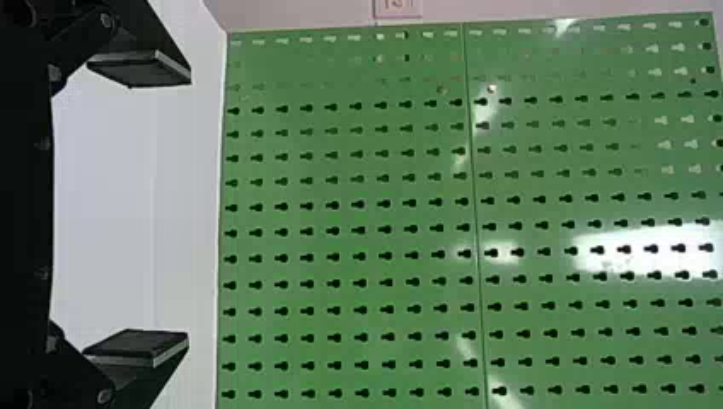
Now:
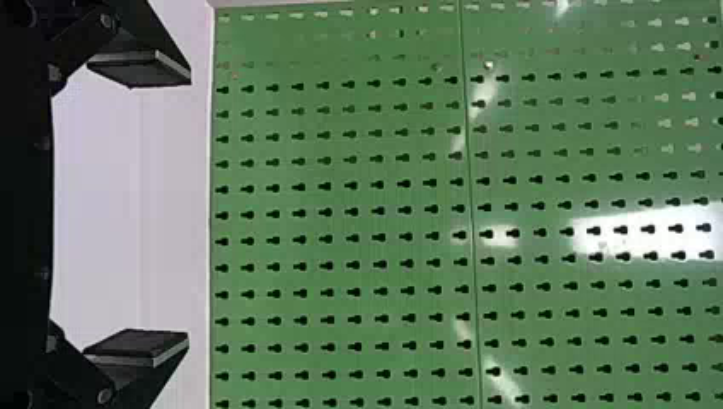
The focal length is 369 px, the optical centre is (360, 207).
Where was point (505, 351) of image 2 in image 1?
[511, 371]
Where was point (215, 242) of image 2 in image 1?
[224, 259]
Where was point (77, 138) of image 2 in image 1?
[98, 160]
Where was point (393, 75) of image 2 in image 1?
[399, 97]
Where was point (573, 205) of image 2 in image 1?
[577, 224]
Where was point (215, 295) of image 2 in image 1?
[222, 312]
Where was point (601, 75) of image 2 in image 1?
[601, 98]
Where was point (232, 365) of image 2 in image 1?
[239, 383]
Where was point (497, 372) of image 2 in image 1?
[503, 391]
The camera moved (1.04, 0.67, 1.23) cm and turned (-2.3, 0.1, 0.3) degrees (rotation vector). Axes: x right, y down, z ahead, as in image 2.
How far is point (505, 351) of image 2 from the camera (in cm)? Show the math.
Match in image 1: (511, 371)
Lens distortion: small
Without the rotation = (511, 371) rotated by (2.3, -0.1, -0.3) degrees = (509, 353)
Parallax in x = 509 - 505 = 4 px, too small to triangulate
Depth ≈ 61.1 cm
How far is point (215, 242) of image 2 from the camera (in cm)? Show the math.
Match in image 1: (224, 259)
Lens distortion: small
Without the rotation = (224, 259) rotated by (2.3, -0.1, -0.3) degrees = (224, 245)
Parallax in x = 224 - 215 = 9 px, too small to triangulate
Depth ≈ 64.9 cm
